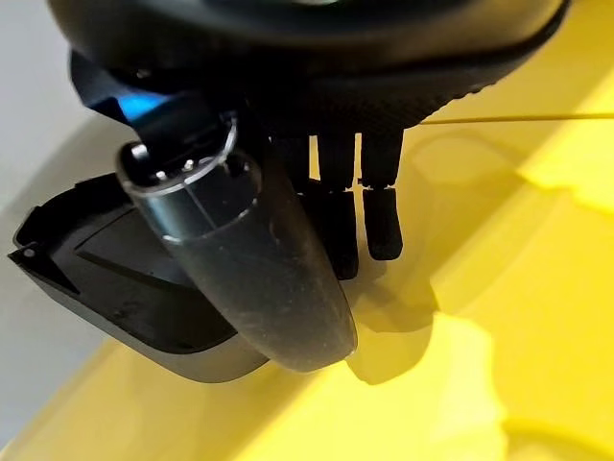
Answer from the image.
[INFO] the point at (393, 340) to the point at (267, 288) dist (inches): 3.8
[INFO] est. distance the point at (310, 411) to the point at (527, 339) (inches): 4.0
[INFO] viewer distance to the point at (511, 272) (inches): 5.1
